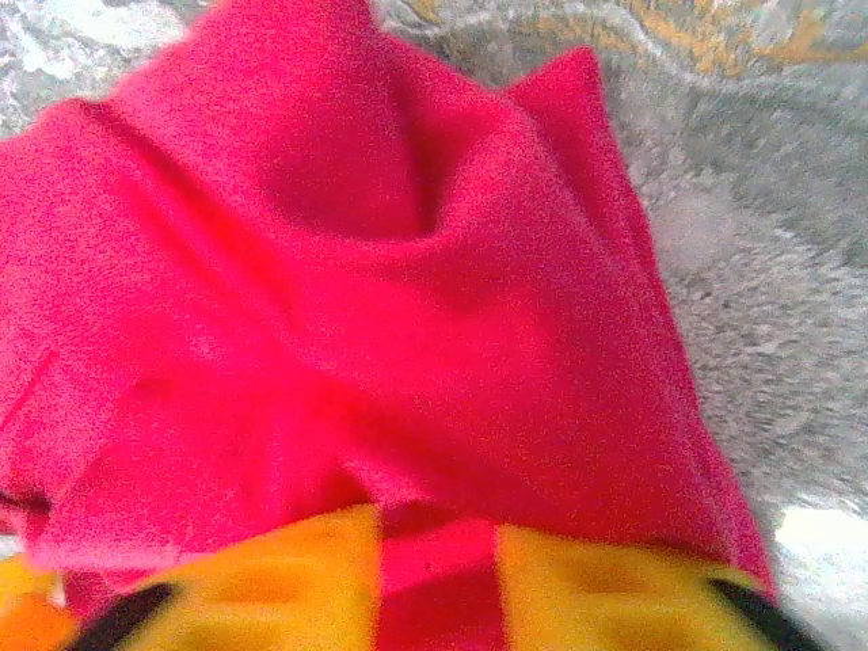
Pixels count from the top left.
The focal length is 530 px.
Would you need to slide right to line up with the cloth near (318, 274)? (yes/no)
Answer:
no
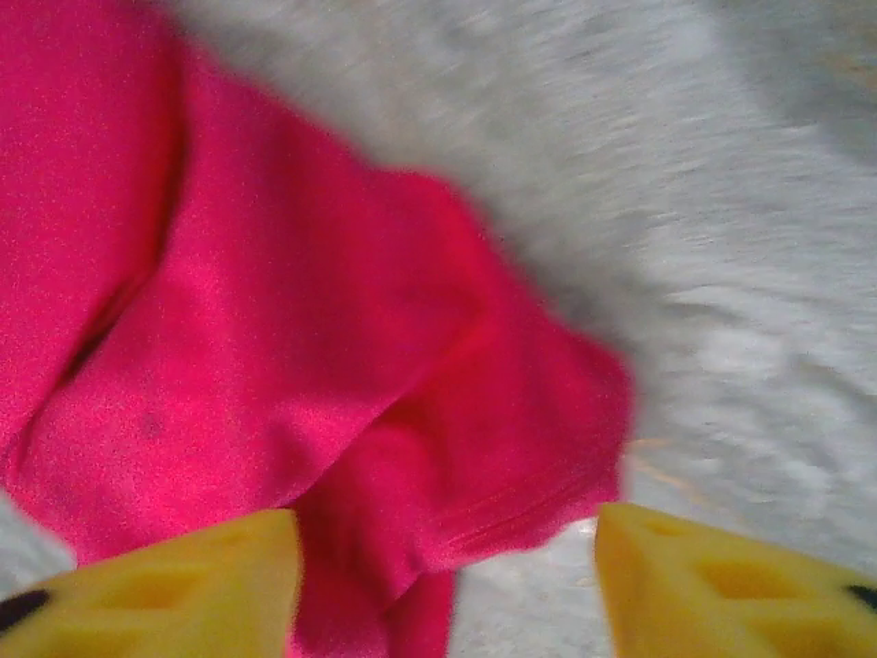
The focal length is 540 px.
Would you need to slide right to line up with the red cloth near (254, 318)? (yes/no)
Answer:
no
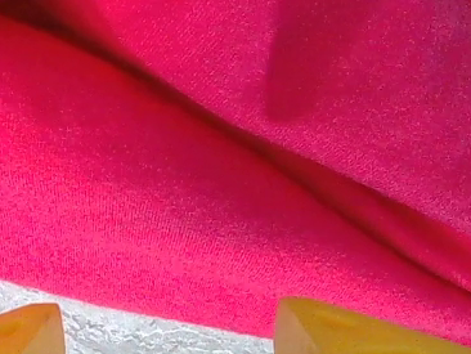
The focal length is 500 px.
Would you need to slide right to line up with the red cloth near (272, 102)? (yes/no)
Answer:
yes
